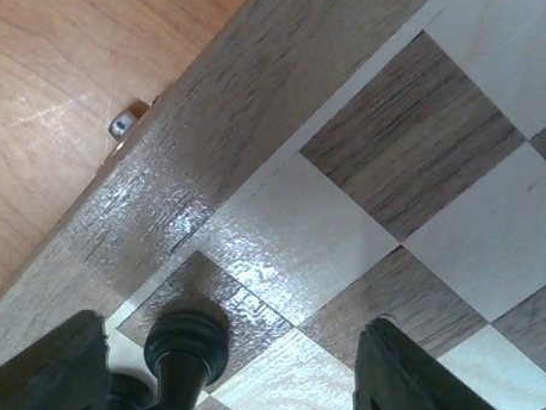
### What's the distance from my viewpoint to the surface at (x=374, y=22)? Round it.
I'd estimate 8 cm.

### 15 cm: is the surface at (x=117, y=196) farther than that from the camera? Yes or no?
No.

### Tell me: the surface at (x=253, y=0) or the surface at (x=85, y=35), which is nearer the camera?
The surface at (x=253, y=0) is closer to the camera.

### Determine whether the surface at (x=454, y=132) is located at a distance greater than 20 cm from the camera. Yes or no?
No.

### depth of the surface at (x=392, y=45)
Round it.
It's about 8 cm away.

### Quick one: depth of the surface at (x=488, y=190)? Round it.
The depth is 9 cm.

